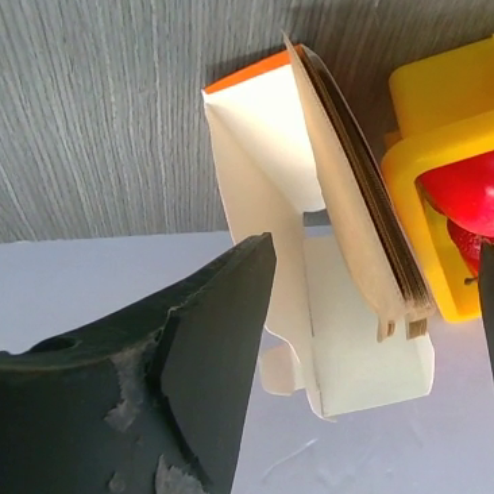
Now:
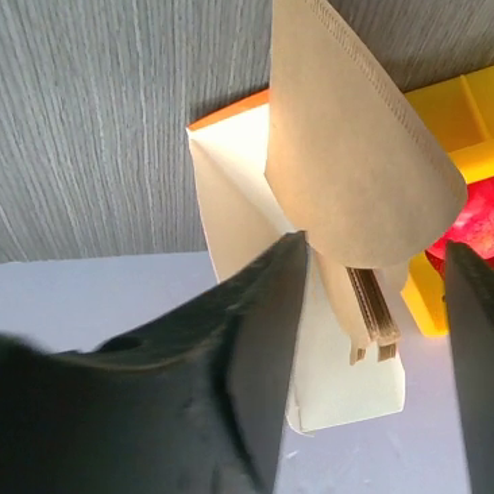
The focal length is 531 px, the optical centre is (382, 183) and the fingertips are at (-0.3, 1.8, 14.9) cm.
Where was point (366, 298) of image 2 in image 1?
[399, 264]
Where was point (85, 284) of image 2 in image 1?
[95, 264]
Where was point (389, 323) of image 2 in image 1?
[423, 293]
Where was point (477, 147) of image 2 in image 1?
out of view
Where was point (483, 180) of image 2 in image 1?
out of view
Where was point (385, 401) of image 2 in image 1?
[411, 384]
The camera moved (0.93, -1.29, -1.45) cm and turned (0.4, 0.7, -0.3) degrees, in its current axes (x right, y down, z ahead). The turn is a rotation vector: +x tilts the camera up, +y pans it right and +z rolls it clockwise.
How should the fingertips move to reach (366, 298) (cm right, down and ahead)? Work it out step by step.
Match in image 1: (399, 264)
Lens distortion: small
Corrected for the turn = (399, 264) rotated by (-0.4, -0.7, 0.3) degrees = (392, 268)
Shift in y = 268 − 298 = -30 px
Pixels from centre = 268 − 183 = 85 px
Depth = (focal length × move down − pixels from centre × move ahead) ÷ shift = (531 × (-1.29) − 85 × (-1.45)) ÷ (-30) = (-684.99 − (-123.25)) ÷ (-30) = -561.74 ÷ (-30) = 18.7 cm
Right of the camera = (x − centre x) × depth ÷ focal length = (366 − 382) × 18.7 ÷ 531 = -0.6 cm
Down from the camera = (y − centre y) × depth ÷ focal length = (298 − 183) × 18.7 ÷ 531 = 4.0 cm
Offset = (right, down, depth) − fingertips = (-0.6, 4.0, 18.7) − (-0.3, 1.8, 14.9) = (-0.3, 2.2, 3.8) cm
Between the fingers? no
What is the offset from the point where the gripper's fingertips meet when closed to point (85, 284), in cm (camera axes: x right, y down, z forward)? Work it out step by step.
Match in image 1: (95, 264)
Lens distortion: small
Corrected for the turn = (95, 264) rotated by (-0.4, -0.7, 0.3) degrees = (86, 267)
Shift in y = 267 − 284 = -17 px
Pixels from centre = 267 − 183 = 84 px
Depth = (focal length × move down − pixels from centre × move ahead) ÷ shift = (531 × (-1.29) − 84 × (-1.45)) ÷ (-17) = (-684.99 − (-121.8)) ÷ (-17) = -563.19 ÷ (-17) = 33.1 cm
Right of the camera ≈ -18.7 cm
Down from the camera ≈ 6.4 cm
Offset = (right, down, depth) − fingertips = (-18.7, 6.4, 33.1) − (-0.3, 1.8, 14.9) = (-18.4, 4.6, 18.2) cm
Between the fingers? no
